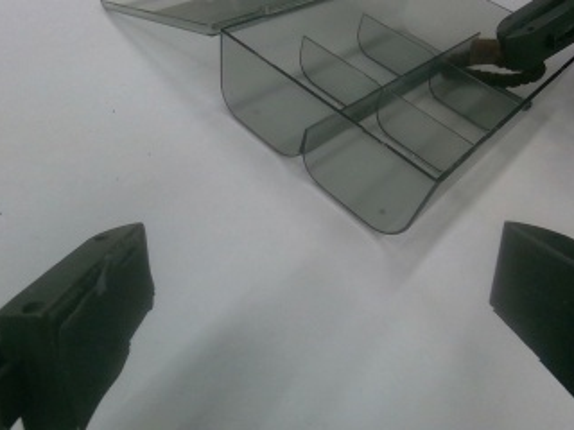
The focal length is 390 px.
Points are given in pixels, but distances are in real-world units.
[INFO] dist the spot at (x=131, y=235) to the spot at (x=368, y=341): 9.9 centimeters
[INFO] the spot at (x=467, y=137) or the box @ (x=352, y=180) in front: the box @ (x=352, y=180)
[INFO] sensor-to-spot at (x=252, y=176) distance: 18.8 centimeters
[INFO] camera range to the spot at (x=26, y=61): 21.4 centimeters
[INFO] measured distance the box @ (x=352, y=180) to the spot at (x=26, y=61): 19.3 centimeters
